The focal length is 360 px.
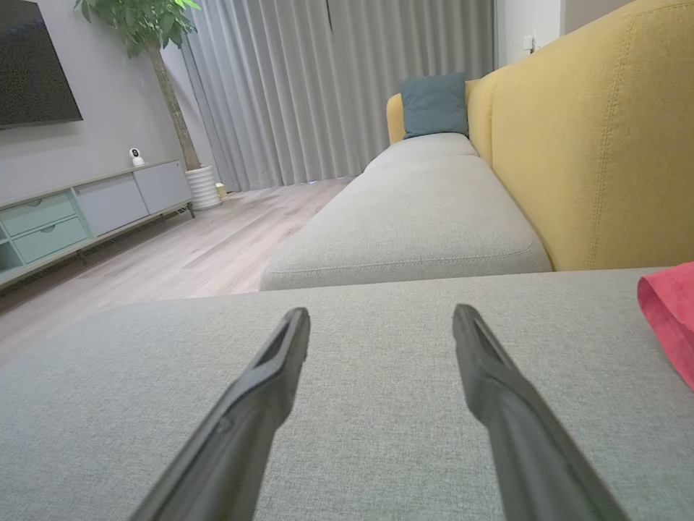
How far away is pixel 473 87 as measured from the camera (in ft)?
8.131

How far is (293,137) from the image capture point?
3895 mm

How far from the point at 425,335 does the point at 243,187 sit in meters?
4.211

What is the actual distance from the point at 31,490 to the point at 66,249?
7.835 ft

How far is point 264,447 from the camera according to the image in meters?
0.074

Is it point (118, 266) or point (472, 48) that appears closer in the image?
point (118, 266)

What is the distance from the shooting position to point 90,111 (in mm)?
2683

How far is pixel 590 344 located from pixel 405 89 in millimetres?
2779

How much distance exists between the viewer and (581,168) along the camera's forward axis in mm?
502

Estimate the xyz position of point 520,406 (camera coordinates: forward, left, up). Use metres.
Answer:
(0.067, -0.035, -0.030)

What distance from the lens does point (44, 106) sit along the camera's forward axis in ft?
7.570

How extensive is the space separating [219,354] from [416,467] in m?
0.242

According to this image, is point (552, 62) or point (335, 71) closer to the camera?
point (552, 62)

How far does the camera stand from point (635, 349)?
0.829 ft

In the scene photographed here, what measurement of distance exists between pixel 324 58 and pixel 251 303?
362.3 cm

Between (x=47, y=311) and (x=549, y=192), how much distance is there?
85.75 inches

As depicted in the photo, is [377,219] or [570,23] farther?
[570,23]

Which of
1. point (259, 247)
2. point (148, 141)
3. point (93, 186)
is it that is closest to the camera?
point (259, 247)

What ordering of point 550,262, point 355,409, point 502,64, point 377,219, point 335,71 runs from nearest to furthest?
point 355,409, point 550,262, point 377,219, point 502,64, point 335,71

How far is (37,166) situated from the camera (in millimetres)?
2312

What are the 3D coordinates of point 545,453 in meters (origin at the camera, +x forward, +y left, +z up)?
(0.058, -0.035, -0.034)

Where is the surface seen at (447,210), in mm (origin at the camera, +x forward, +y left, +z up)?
(757, -216, 105)

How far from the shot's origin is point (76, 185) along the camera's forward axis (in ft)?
7.436
